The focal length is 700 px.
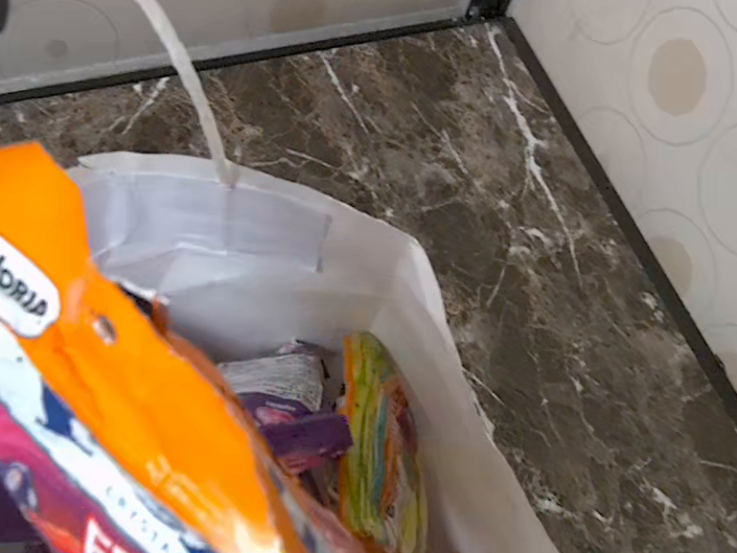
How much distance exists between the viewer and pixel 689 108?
587 mm

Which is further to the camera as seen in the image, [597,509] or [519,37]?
[519,37]

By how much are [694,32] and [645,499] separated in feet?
1.128

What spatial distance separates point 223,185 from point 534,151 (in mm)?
457

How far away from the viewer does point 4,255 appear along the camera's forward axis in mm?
115

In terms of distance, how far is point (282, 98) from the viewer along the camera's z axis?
2.019 feet

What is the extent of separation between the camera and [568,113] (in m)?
0.704

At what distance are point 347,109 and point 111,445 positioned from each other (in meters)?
0.547

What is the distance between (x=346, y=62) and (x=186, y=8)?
0.489 feet

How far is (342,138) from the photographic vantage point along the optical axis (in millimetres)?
610

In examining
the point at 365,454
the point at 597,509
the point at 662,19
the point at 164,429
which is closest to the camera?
the point at 164,429

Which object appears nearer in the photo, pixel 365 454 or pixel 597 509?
pixel 365 454

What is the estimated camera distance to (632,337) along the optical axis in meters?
0.580

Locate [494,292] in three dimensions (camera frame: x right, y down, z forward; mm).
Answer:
(102, 13, 571)

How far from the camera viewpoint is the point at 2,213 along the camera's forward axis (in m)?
0.117

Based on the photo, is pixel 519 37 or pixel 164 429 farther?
pixel 519 37

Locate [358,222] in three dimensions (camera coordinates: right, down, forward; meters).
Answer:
(-0.004, -0.017, 0.245)

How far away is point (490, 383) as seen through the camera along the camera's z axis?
1.746 feet

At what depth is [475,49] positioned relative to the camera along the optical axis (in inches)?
27.41

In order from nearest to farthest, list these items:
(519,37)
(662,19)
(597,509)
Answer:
(597,509)
(662,19)
(519,37)

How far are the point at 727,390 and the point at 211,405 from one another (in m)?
0.586

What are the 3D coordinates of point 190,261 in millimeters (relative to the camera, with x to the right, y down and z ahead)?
(-73, -5, 285)
